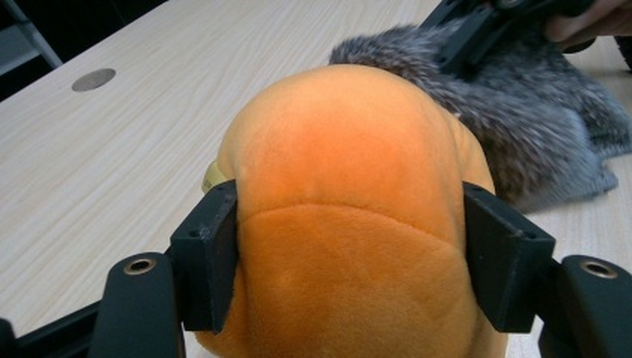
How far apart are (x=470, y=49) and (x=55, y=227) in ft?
0.922

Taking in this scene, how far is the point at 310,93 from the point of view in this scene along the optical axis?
0.275 feet

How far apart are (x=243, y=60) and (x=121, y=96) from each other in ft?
0.441

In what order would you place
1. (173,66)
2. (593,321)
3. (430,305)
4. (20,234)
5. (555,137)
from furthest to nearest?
(173,66) → (20,234) → (555,137) → (430,305) → (593,321)

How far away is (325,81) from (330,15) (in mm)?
367

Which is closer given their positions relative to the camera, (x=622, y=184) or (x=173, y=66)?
(x=622, y=184)

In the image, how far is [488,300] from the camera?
0.074 meters

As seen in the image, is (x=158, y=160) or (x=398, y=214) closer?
(x=398, y=214)

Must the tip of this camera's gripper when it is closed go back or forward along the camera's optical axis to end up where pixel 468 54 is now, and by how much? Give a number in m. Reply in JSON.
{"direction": "forward", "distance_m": 0.024}

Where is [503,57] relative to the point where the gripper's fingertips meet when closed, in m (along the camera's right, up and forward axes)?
(0.075, 0.063, 0.032)

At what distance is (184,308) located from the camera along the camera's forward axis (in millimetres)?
70

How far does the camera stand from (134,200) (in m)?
0.235

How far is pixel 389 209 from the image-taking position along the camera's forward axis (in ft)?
0.243

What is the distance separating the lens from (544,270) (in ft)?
0.219

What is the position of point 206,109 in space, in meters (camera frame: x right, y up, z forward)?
(-0.102, 0.065, 0.301)

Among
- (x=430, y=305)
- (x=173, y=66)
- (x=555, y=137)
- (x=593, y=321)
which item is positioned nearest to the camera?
(x=593, y=321)

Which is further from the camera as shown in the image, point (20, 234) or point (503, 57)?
point (20, 234)

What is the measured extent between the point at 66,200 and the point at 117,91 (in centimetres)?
15.5

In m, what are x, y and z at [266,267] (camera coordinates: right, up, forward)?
(-0.012, -0.021, 0.077)

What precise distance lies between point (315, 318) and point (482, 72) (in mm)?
131

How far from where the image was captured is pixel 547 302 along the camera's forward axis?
6.6 cm

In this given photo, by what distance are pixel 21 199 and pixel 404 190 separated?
0.309 metres

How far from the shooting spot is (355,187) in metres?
0.075

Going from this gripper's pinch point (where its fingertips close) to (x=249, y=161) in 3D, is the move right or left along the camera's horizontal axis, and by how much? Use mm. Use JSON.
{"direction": "left", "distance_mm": 26}

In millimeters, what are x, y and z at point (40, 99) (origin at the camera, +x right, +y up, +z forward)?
(-311, 90, 362)

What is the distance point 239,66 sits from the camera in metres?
0.348

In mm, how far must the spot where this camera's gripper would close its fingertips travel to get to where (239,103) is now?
218
